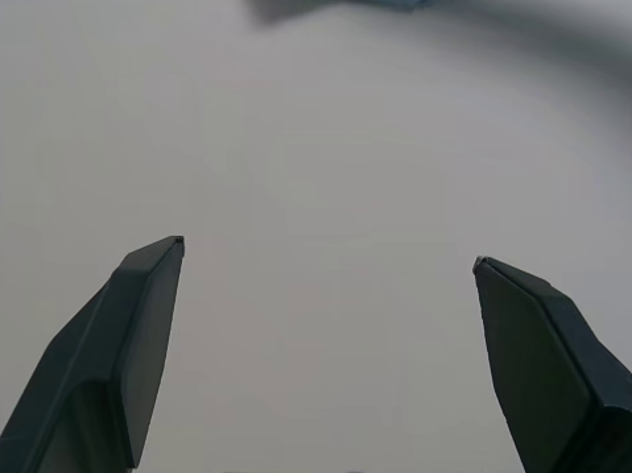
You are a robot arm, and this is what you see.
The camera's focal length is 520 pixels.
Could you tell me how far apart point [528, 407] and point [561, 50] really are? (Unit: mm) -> It comes to 309 mm.
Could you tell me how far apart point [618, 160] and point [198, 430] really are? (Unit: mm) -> It comes to 250 mm.
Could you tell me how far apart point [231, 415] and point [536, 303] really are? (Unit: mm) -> It comes to 161 mm.
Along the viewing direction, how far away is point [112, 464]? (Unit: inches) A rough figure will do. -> Maybe 3 in.
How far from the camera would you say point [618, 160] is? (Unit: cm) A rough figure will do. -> It's roughly 28 cm from the lens.
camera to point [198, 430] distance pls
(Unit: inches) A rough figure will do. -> It's 9 in away.
